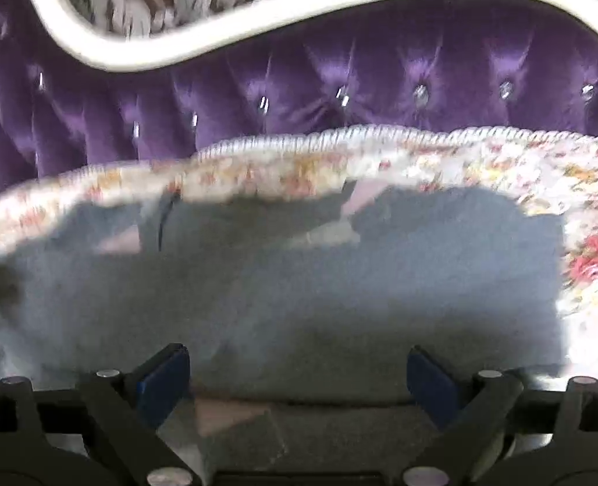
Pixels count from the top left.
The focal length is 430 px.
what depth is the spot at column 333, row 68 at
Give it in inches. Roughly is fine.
17
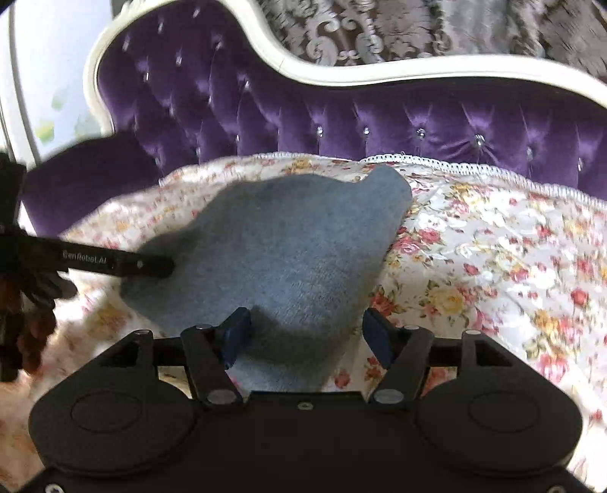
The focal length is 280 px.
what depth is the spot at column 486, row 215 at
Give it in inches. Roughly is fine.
10
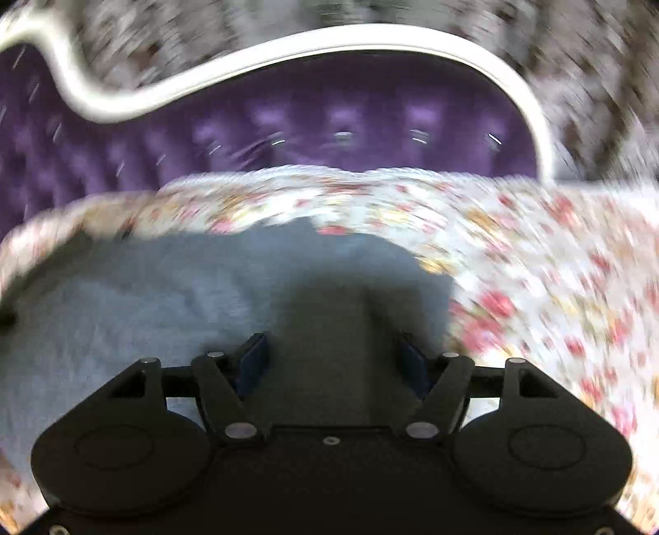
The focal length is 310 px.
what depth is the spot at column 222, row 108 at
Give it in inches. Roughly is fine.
13
